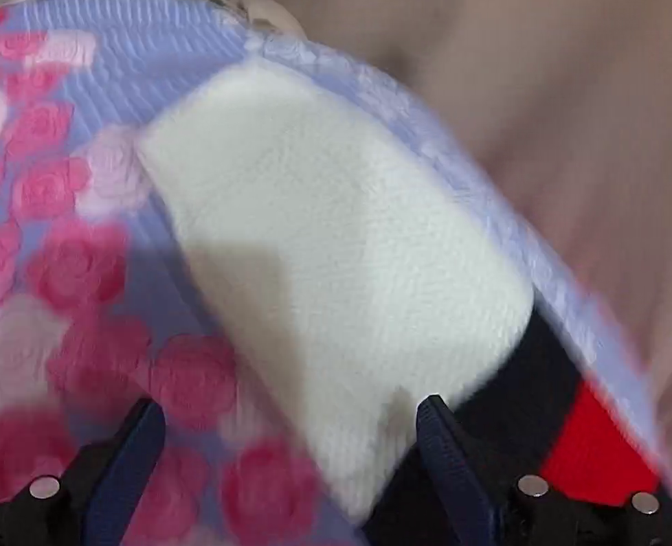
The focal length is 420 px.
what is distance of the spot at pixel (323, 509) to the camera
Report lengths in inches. The range from the camera to the spot at pixel (323, 509) is 4.2 inches.
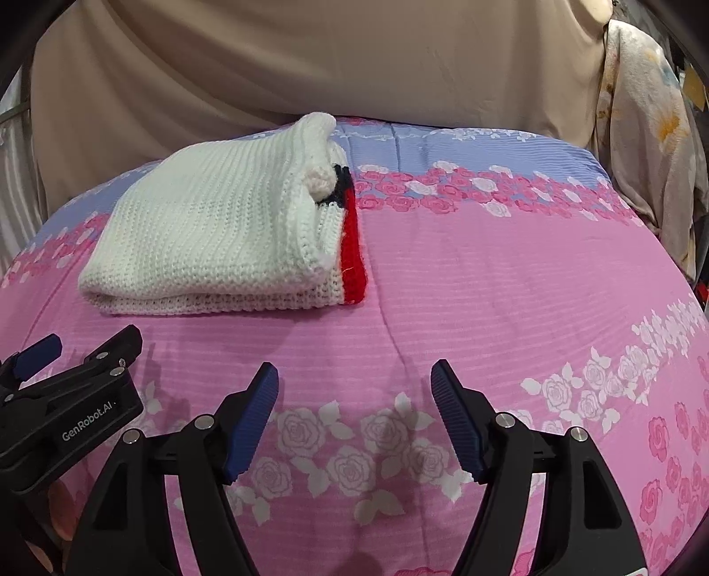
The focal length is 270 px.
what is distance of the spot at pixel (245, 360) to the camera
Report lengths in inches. The range from the camera to the spot at pixel (245, 360) is 5.5 inches.
